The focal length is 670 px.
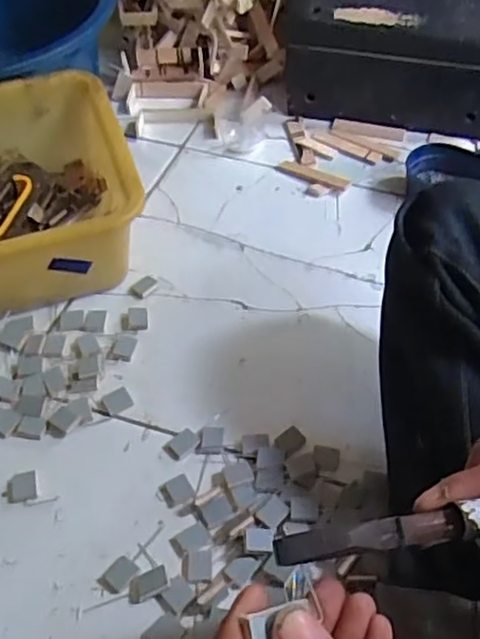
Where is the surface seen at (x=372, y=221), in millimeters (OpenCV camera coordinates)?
(160, -116, 788)

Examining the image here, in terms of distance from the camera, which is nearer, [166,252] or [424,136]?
[166,252]

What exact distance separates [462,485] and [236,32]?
0.82 meters

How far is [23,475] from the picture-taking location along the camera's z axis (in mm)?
599

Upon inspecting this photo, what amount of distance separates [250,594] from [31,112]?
705 millimetres

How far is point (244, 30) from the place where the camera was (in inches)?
37.15

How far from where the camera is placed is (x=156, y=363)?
2.190ft

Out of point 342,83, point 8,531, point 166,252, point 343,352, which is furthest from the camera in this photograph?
point 342,83

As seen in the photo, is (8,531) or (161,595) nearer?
(161,595)

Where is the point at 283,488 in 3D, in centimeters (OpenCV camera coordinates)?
(3.9, 14.6, 56.5)

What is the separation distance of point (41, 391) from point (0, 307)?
4.32 inches

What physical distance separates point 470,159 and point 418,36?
159 millimetres

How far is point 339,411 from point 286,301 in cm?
15.3

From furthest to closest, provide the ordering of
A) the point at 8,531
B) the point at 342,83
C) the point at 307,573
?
1. the point at 342,83
2. the point at 8,531
3. the point at 307,573

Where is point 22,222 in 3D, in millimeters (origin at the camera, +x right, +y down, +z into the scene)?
(-221, -99, 731)

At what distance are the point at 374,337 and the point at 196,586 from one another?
30.1 cm

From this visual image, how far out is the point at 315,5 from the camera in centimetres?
85.1

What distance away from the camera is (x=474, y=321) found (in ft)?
1.51

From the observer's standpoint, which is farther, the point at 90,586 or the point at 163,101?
the point at 163,101

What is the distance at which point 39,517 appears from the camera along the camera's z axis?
1.892 ft

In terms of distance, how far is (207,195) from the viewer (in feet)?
2.74

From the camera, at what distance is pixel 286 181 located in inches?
33.02

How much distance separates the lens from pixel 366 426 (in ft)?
1.97
